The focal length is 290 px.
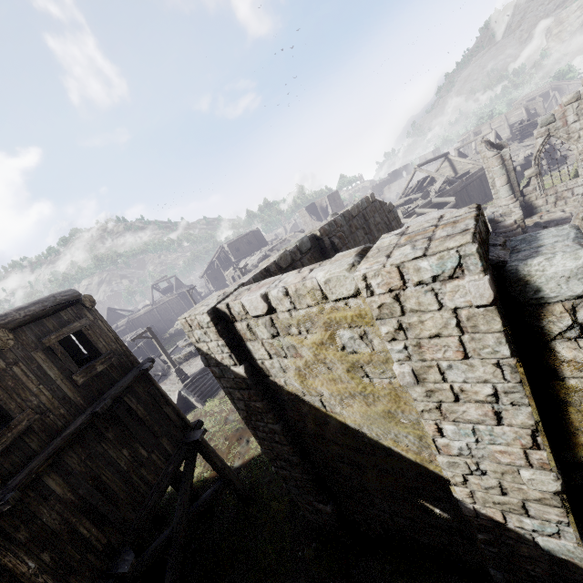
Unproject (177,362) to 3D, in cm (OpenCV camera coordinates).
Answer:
(-1020, 630, 2600)

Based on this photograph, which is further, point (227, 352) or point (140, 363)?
point (140, 363)

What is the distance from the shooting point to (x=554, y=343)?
3051mm

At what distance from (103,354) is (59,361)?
3.63 feet

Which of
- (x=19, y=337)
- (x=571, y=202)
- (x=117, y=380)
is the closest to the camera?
(x=19, y=337)

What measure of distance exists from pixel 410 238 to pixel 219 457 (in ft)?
33.4

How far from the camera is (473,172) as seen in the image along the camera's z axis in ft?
99.6

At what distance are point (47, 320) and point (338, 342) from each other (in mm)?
7399

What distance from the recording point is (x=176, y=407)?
31.6ft

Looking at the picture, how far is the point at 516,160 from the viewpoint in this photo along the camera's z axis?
3369cm

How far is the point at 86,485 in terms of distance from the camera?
21.4ft

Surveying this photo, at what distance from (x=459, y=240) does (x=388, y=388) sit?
2.61 m

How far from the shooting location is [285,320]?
508 cm

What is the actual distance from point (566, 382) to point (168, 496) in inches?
629

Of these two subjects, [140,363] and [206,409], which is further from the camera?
[206,409]

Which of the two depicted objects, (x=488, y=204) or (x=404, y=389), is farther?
(x=488, y=204)

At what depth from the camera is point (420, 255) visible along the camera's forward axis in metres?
3.01

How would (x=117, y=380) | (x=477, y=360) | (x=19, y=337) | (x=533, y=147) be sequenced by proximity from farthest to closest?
(x=533, y=147)
(x=117, y=380)
(x=19, y=337)
(x=477, y=360)

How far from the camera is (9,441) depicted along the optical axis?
575 cm

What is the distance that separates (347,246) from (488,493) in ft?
24.4

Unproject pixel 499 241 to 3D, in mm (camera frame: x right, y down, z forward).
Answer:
(2414, -576, 3381)

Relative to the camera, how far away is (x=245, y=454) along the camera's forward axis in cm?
1419

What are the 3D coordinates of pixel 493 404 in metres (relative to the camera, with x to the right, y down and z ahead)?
(2.34, 1.30, 3.38)
